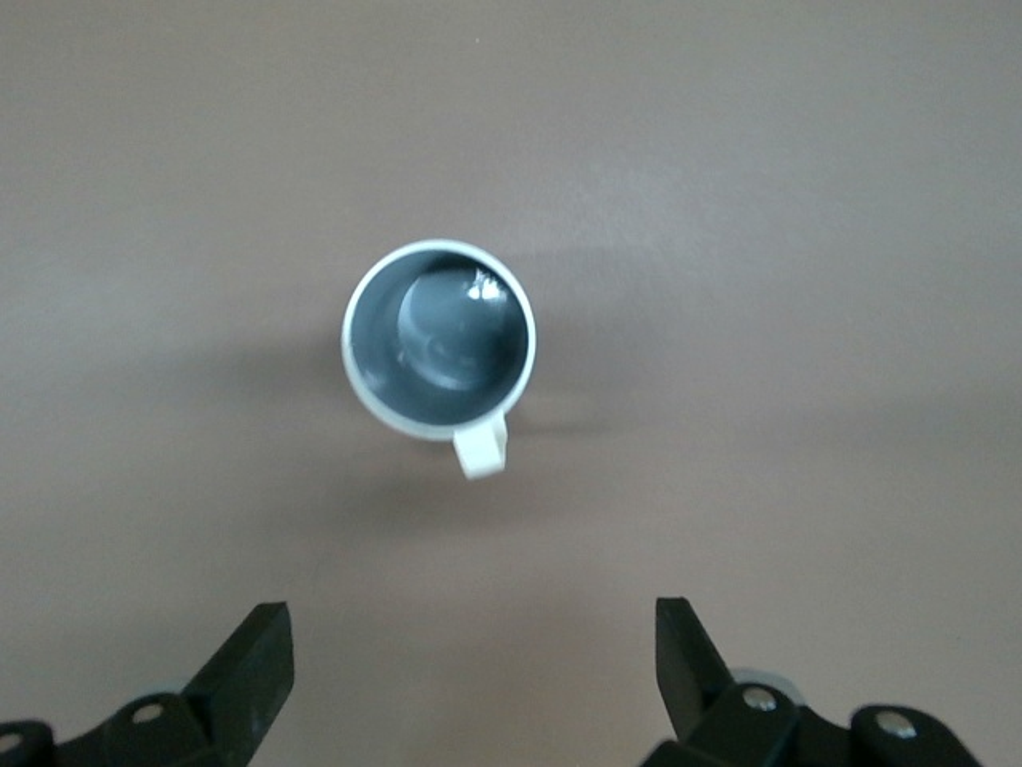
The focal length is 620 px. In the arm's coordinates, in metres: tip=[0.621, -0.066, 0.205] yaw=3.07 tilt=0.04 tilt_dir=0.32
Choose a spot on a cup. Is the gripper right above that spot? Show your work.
Cup: at (438, 331)
Spot straight below the gripper: (507, 441)
Offset right in the image ≈ -0.039 m
Offset up in the image ≈ 0.065 m
Image right, in the arm's axes = (cos(yaw), sin(yaw)) = (cos(3.07), sin(3.07)) = (-0.997, 0.072)
Image up, in the arm's axes = (-sin(yaw), cos(yaw)) = (-0.072, -0.997)
Move = offset right × image right + offset up × image up = -0.039 × (-0.997, 0.072) + 0.065 × (-0.072, -0.997) = (0.034, -0.068) m
Target = tip + move = (0.621, -0.066) + (0.034, -0.068) = (0.655, -0.134) m
Length of the move = √(0.034² + (-0.068)²) = 0.076 m
Lined up (within 0.02 m)? 0.076 ≥ 0.02, so no
